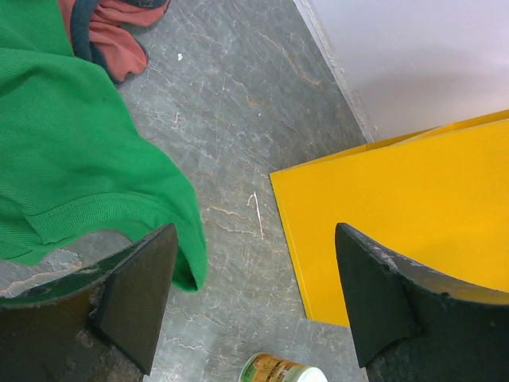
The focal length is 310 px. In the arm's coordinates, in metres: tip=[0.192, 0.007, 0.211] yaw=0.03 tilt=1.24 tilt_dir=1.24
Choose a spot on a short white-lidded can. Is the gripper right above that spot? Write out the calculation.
Short white-lidded can: pixel (264, 368)
Where the gripper would land: (98, 243)
Offset right in the image ≈ 0.193 m
Offset up in the image ≈ -0.147 m
Image right, in the arm's axes = (cos(yaw), sin(yaw)) = (cos(0.03), sin(0.03)) = (1.000, 0.030)
Image up, in the arm's axes = (-sin(yaw), cos(yaw)) = (-0.030, 1.000)
Move = offset right × image right + offset up × image up = 0.193 × (1.000, 0.030) + (-0.147) × (-0.030, 1.000) = (0.197, -0.141) m
New position = tip + move = (0.192, 0.007) + (0.197, -0.141) = (0.389, -0.134) m
Distance to move = √(0.197² + (-0.141)²) = 0.242 m
Lined up (within 0.02 m)? 0.242 ≥ 0.02, so no
